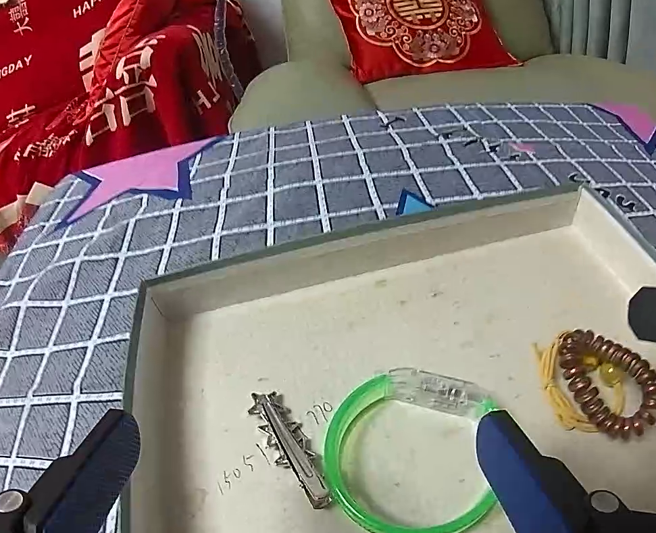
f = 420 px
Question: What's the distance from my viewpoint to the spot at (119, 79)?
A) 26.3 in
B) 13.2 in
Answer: A

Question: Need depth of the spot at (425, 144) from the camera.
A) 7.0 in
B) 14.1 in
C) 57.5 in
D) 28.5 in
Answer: B

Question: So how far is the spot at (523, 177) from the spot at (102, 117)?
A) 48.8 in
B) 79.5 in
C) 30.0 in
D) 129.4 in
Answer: C

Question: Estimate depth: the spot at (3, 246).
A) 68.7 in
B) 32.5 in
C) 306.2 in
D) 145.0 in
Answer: B

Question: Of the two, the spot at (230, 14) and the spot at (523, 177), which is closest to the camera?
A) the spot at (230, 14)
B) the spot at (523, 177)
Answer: B

